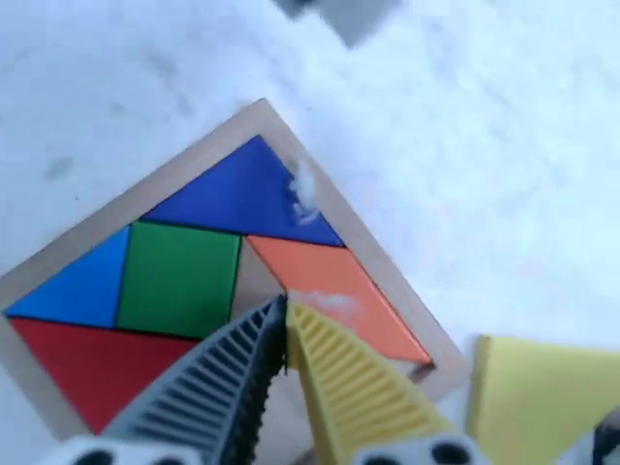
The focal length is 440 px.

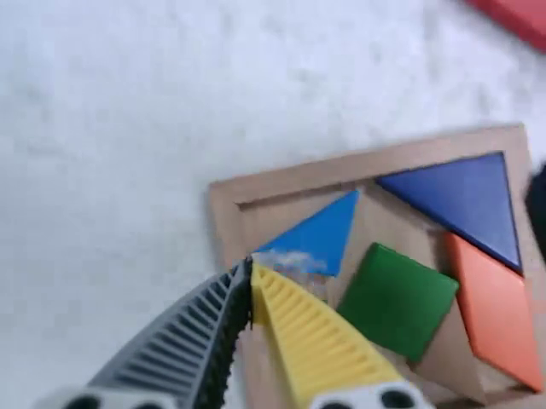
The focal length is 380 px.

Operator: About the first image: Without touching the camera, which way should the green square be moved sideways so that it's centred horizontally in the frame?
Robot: Right.
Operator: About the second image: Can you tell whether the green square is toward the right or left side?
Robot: Right.
